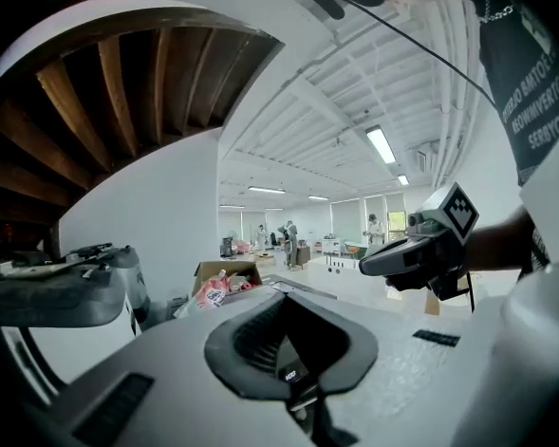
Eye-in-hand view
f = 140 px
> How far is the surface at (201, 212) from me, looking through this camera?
The image puts the surface at (201, 212) at a depth of 1.51 meters.
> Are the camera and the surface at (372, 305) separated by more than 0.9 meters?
yes
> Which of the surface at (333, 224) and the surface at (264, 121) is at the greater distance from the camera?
Checking the surface at (333, 224) against the surface at (264, 121), the farther from the camera turns out to be the surface at (333, 224).
